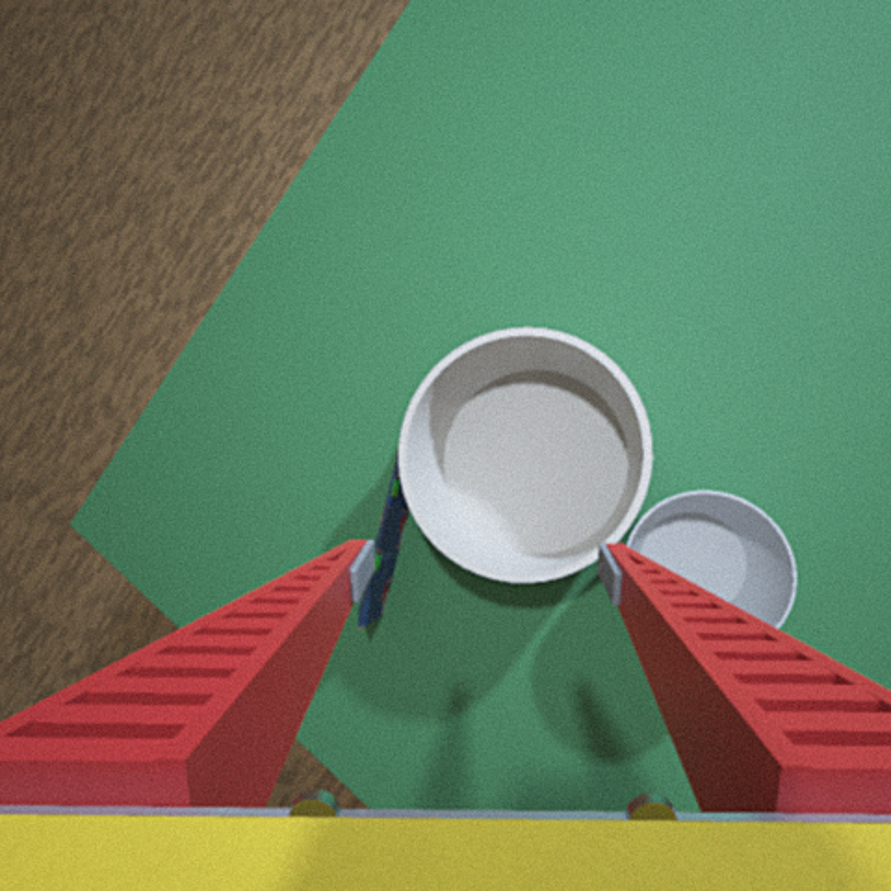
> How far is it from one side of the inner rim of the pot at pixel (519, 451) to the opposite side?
0.157 metres
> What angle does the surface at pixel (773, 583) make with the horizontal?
79°
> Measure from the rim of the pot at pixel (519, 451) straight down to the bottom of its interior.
0.070 metres
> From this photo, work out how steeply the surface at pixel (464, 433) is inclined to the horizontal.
0°
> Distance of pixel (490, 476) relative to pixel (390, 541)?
0.093 metres
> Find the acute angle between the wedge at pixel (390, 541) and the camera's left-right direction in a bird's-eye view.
76°
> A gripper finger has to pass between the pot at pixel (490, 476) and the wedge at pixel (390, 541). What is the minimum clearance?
0.009 metres
